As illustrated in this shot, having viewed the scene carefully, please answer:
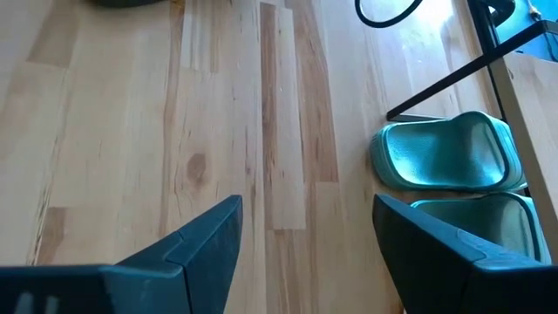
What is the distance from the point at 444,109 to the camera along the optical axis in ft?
1.363

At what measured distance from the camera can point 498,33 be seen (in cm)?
50.2

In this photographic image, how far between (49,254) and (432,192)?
0.393 metres

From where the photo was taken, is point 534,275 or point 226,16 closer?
point 534,275

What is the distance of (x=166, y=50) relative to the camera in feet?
0.964

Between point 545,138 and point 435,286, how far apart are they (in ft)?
0.766

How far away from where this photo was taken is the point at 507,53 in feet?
0.769

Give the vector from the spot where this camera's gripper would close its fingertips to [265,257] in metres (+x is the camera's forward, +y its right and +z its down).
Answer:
(0.158, -0.028, 0.075)

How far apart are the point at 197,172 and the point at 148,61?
0.125 metres

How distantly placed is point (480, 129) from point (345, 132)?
18.1 centimetres

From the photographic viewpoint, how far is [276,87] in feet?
1.073

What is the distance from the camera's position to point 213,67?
0.306 metres

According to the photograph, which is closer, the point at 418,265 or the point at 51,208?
the point at 418,265

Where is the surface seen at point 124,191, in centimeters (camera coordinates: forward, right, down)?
(24.2, -13.7, 2.8)

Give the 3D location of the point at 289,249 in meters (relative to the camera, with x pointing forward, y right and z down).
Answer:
(0.277, 0.005, 0.090)

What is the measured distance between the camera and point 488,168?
1.180 ft

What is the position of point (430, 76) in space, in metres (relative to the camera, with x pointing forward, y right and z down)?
(0.430, 0.224, -0.125)

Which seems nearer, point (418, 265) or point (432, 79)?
point (418, 265)

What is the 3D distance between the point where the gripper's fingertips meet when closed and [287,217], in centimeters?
18.1

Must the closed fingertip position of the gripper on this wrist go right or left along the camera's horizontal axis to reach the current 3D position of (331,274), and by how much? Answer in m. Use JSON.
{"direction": "right", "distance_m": 0.038}

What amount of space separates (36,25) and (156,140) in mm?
151

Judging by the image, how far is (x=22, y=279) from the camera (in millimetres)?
35

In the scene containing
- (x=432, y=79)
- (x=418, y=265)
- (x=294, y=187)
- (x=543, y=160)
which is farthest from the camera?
(x=432, y=79)

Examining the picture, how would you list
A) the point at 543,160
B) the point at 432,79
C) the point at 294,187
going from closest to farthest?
the point at 543,160, the point at 294,187, the point at 432,79

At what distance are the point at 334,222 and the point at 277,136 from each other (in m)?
0.111

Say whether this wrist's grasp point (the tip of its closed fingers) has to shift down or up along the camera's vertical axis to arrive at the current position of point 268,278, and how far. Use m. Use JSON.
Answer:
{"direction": "down", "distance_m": 0.093}

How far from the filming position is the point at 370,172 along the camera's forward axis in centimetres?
33.8
